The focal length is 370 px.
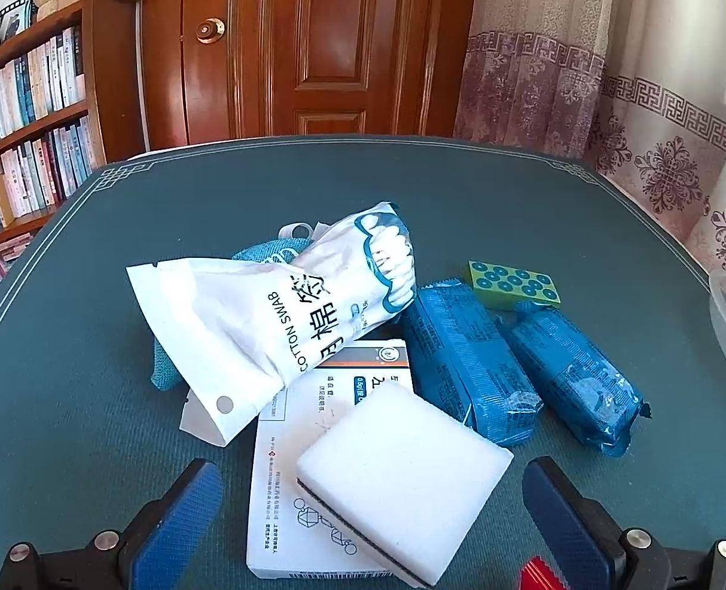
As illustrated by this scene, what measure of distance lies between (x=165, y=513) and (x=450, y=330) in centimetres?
14.1

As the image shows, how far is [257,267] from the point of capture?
0.439 ft

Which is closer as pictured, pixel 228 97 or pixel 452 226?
pixel 452 226

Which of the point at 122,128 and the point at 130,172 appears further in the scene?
the point at 122,128

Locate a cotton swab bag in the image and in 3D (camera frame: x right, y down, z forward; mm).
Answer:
(289,315), at (-25, 7, 124)

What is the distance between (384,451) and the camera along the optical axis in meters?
0.097

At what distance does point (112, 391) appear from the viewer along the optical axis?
15.7 centimetres

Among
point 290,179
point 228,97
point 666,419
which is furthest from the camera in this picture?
point 228,97

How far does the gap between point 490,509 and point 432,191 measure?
0.291 metres

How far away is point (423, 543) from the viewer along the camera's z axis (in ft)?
0.255

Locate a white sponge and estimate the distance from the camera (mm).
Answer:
(402,478), 91 mm

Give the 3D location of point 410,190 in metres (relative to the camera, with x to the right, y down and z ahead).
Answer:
(0.045, -0.101, 0.343)

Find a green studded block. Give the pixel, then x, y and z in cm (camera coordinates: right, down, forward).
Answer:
[513,285], at (9.3, -0.8, 21.6)

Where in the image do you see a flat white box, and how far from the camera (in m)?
(283, 526), 0.101 m

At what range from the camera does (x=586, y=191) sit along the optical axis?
42.7cm

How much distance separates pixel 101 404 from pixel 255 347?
11.1 centimetres

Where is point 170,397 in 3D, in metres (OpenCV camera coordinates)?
(-0.095, 0.047, 0.158)

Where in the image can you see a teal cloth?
(163, 363)

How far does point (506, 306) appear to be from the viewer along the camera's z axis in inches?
8.47

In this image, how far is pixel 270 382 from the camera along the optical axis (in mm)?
119

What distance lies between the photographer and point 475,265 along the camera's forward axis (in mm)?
229

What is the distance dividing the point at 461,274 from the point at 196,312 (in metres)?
0.179
